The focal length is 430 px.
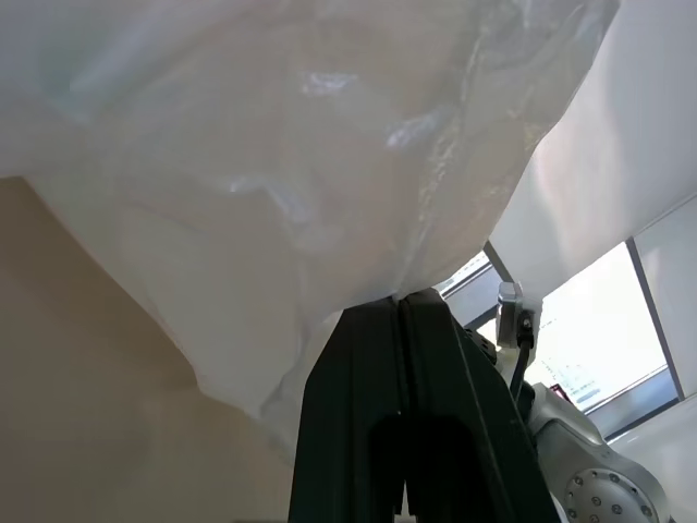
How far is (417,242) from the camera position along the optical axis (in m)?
0.087

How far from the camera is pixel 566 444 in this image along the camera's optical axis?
0.287m

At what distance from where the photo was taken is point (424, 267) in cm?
8.5

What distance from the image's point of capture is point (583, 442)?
0.284 m

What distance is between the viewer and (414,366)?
0.221ft

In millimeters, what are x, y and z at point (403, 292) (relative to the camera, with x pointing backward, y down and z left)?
(-83, 6, -10)

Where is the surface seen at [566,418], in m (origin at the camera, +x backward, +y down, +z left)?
(-0.296, 0.108, -0.151)

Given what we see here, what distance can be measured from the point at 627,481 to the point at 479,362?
0.909 ft

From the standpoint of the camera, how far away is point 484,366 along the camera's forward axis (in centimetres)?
6.5

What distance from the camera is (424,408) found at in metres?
0.062

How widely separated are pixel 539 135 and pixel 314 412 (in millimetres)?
79

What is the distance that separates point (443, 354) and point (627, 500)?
10.96 inches

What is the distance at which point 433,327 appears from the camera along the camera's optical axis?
71 millimetres
